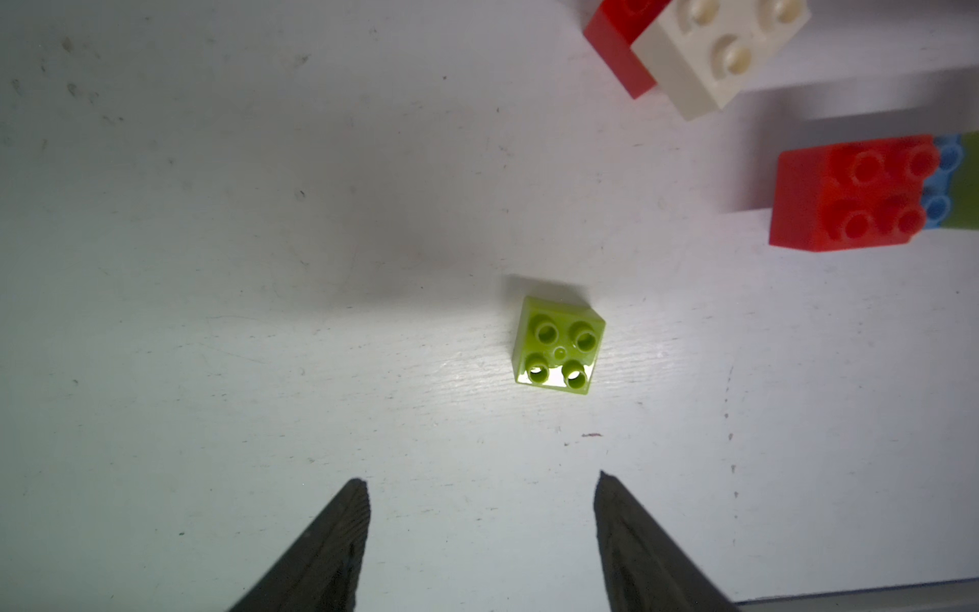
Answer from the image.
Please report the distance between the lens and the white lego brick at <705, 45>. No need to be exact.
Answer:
4 in
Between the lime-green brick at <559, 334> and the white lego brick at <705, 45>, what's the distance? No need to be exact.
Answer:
4 in
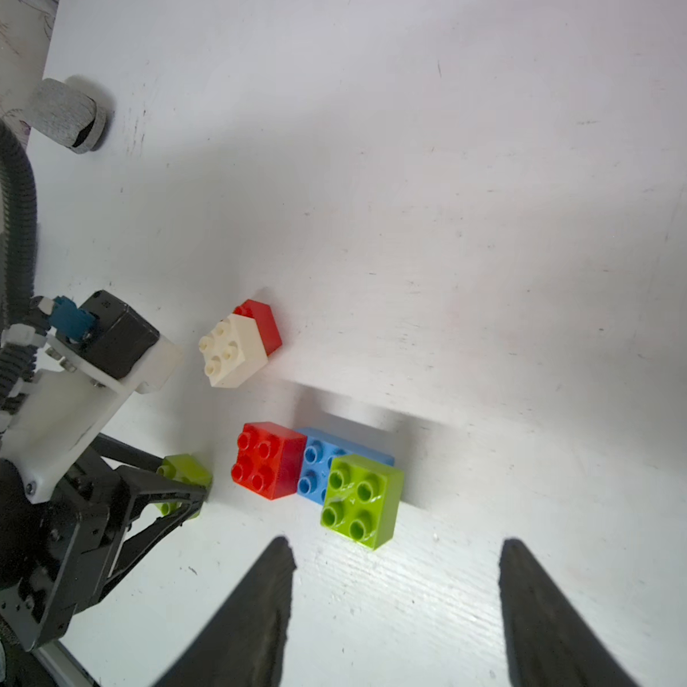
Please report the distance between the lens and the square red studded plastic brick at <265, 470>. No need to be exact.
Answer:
8 in
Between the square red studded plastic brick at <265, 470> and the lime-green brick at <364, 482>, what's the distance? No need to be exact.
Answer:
2 in
